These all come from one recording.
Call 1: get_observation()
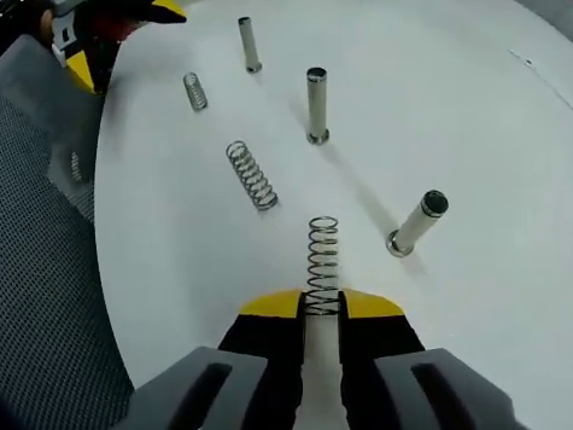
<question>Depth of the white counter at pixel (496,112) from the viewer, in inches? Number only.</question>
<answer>6.8</answer>
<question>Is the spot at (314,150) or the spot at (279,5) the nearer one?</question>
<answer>spot at (314,150)</answer>
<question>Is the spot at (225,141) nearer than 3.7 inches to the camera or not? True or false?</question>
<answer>False.</answer>
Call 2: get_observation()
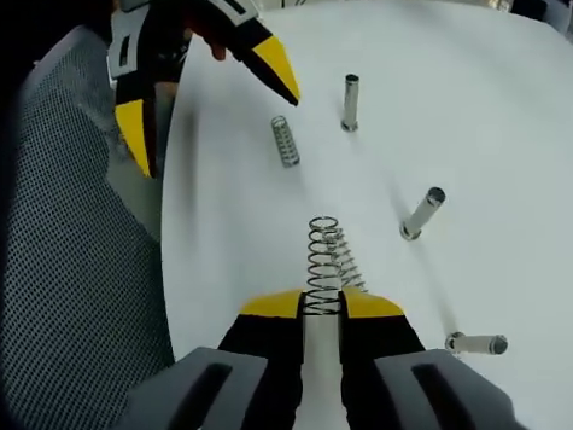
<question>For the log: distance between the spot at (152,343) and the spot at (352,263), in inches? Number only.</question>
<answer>7.3</answer>
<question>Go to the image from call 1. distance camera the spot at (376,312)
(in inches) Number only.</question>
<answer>3.4</answer>
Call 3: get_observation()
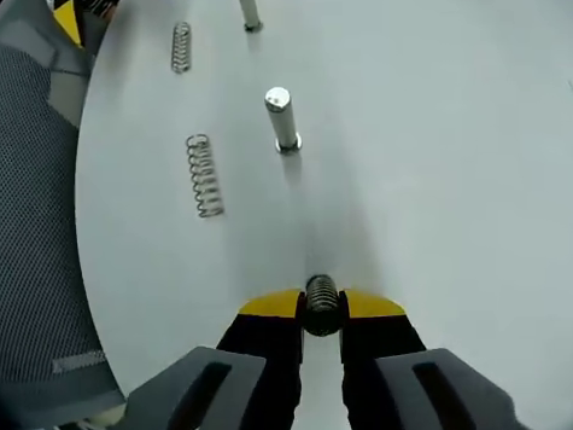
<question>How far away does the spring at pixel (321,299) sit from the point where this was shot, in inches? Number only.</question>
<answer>4.7</answer>
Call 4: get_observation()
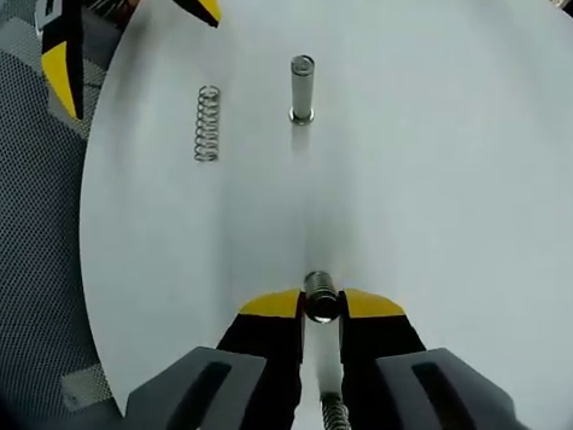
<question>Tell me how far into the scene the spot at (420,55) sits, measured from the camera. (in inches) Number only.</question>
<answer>6.5</answer>
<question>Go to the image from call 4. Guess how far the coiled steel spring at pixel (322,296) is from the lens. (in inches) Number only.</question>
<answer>4.5</answer>
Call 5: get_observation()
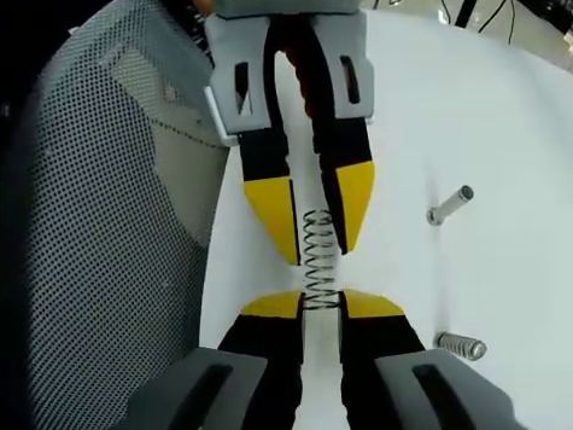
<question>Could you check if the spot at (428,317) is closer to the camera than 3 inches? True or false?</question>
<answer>False.</answer>
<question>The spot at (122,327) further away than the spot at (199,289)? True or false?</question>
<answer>False.</answer>
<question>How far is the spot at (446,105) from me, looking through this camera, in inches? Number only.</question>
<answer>9.2</answer>
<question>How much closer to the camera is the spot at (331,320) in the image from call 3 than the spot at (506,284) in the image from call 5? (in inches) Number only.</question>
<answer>2.4</answer>
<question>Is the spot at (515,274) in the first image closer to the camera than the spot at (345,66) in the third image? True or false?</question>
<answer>True.</answer>
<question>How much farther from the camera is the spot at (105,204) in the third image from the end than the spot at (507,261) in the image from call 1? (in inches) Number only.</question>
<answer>1.9</answer>
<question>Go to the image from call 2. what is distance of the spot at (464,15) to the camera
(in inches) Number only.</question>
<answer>13.1</answer>
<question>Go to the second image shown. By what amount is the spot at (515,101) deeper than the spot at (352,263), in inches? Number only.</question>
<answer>1.5</answer>
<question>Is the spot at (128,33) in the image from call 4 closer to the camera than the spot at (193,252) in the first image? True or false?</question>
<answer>False.</answer>
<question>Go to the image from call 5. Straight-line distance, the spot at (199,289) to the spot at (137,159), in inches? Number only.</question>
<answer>5.4</answer>
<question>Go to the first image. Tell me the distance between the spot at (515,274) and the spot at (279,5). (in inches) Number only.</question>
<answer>18.1</answer>
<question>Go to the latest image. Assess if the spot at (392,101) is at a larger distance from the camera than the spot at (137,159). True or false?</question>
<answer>True.</answer>
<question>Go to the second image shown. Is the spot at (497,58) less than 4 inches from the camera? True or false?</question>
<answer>False.</answer>
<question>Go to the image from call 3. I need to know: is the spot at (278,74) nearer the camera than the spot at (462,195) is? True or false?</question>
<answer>False.</answer>
